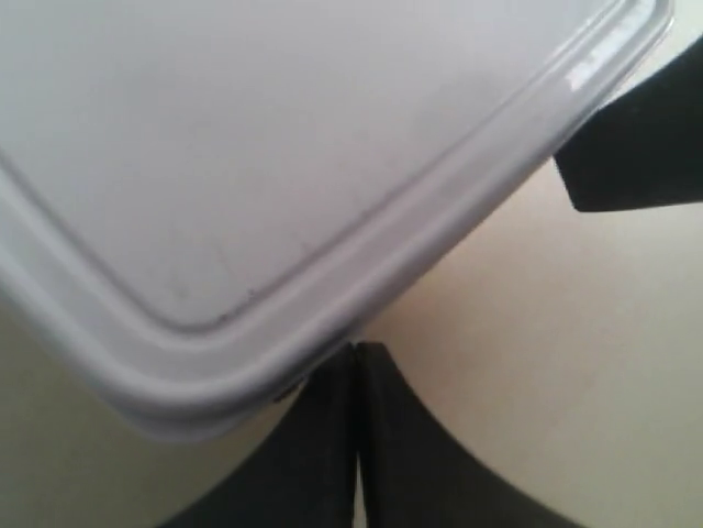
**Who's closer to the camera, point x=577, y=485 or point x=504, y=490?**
point x=504, y=490

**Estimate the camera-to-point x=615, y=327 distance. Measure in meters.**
0.189

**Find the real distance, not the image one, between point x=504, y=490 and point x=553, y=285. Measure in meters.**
0.133

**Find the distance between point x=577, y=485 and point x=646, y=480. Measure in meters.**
0.025

